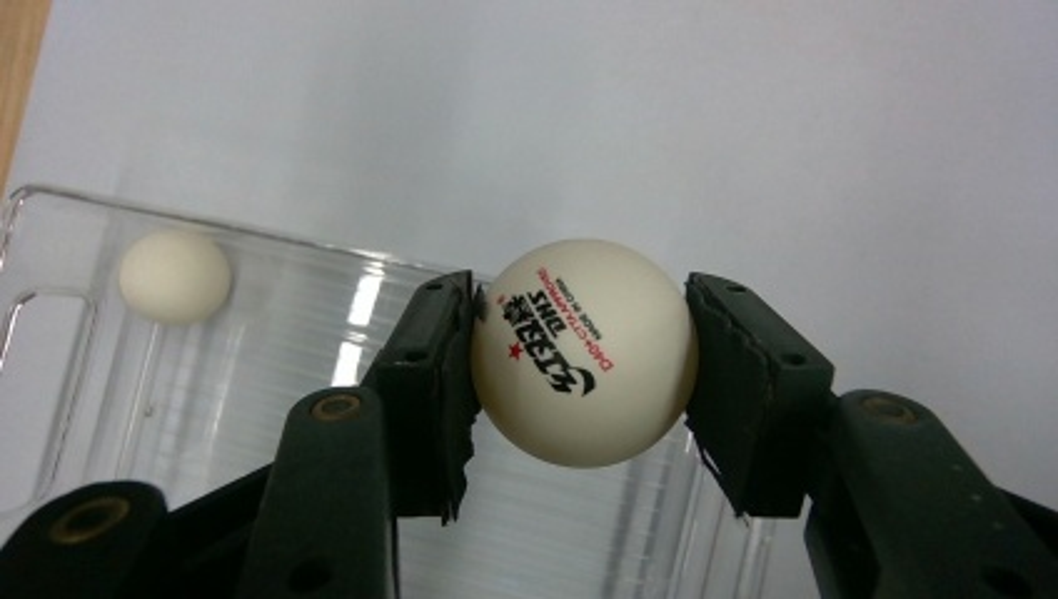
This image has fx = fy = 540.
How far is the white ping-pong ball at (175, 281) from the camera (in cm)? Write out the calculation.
Real span ~ 3.7 cm
Edge pixels: (175, 230), (175, 323)
Apparent span = 323 - 230 = 93 px
Depth = focal length * real span / apparent span = 540 * 3.7 / 93 = 21.5 cm
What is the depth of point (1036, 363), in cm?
22.6
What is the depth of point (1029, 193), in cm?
22.9
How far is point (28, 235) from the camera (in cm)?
25.2
